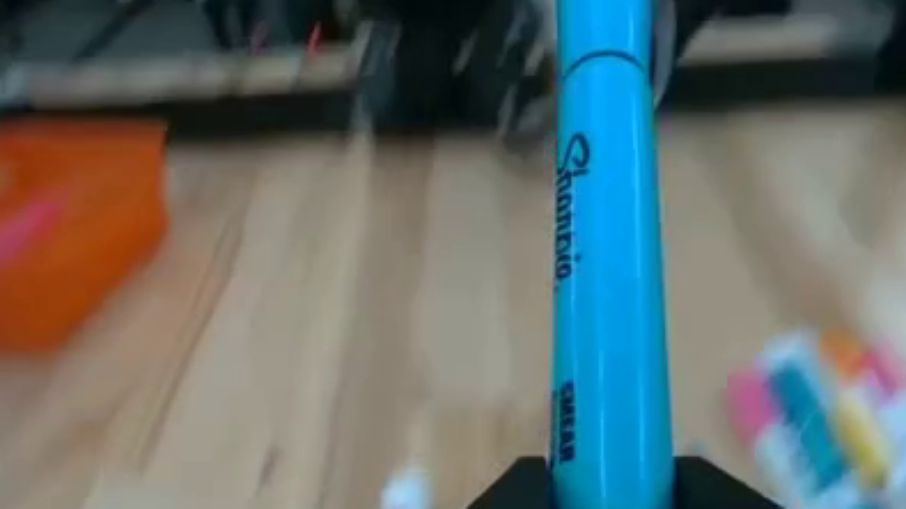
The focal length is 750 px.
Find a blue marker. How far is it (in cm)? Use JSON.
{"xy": [613, 459], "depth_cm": 9.9}
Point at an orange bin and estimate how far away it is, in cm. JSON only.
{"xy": [47, 237], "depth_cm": 36.5}
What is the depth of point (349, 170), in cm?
51.8
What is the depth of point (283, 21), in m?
1.76
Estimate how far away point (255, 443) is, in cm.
32.4
